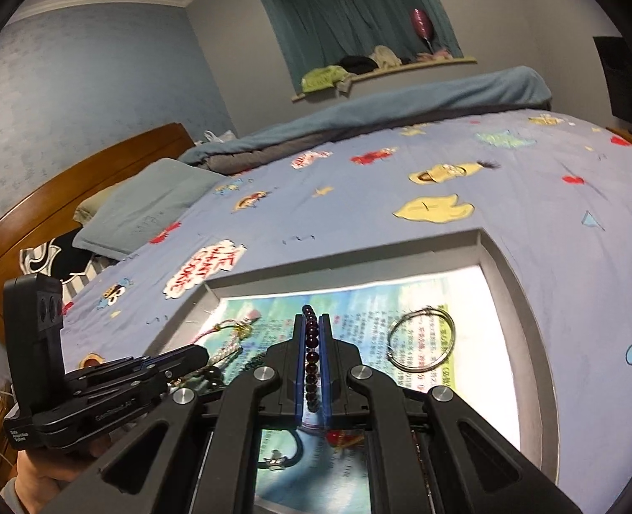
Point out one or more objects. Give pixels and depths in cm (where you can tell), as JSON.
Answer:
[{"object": "dark purple bead bracelet", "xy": [311, 363]}, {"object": "pillow", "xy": [145, 204], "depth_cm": 83.7}, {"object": "thin metal bangle", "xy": [421, 342]}]

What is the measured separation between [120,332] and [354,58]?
2.474 meters

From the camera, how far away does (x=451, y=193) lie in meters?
0.302

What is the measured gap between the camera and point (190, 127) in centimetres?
166.4

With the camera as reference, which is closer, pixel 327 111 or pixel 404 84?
pixel 327 111

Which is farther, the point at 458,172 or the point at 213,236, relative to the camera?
the point at 213,236

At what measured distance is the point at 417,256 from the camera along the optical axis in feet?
0.632

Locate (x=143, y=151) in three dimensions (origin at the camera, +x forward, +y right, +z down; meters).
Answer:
(1.226, -1.052, -0.656)

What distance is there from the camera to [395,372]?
0.457ft

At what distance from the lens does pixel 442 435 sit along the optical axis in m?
0.050

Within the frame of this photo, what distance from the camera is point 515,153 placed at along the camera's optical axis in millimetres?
334

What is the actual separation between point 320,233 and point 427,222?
0.460 ft

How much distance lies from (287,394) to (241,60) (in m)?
2.589

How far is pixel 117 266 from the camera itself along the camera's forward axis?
0.632 meters

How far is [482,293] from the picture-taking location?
0.509ft

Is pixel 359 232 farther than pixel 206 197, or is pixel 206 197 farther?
pixel 206 197

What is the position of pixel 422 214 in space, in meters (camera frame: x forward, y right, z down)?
(0.282, 0.125, -0.050)

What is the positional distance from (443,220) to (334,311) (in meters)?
0.156
